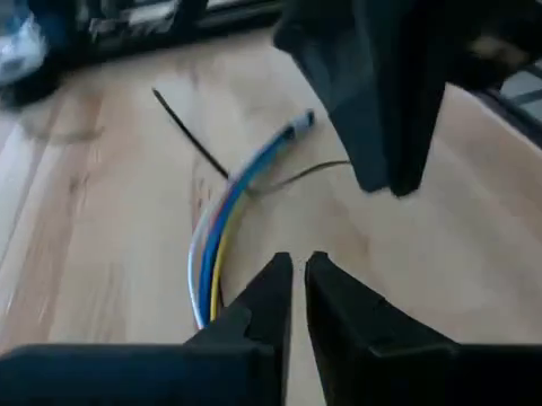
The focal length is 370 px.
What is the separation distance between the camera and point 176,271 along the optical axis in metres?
0.208

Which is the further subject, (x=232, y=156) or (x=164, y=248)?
(x=232, y=156)

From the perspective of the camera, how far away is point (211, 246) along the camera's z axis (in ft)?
0.697

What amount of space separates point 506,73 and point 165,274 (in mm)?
209

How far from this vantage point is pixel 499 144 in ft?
0.798

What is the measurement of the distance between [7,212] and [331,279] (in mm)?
277

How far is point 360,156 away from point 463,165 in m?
0.142

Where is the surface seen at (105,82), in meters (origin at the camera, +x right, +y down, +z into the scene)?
(-0.183, -0.133, 0.402)

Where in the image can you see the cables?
[210, 244]

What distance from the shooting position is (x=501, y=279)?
0.177 meters

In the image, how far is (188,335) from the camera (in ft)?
0.589

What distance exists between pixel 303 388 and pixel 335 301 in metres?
0.099

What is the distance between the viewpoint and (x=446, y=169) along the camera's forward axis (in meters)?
0.234

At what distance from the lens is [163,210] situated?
0.804 ft

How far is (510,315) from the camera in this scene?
0.164 meters

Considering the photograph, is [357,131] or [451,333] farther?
[451,333]

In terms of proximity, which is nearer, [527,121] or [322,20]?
[322,20]

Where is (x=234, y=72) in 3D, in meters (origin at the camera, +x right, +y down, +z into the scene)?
(-0.038, -0.133, 0.373)
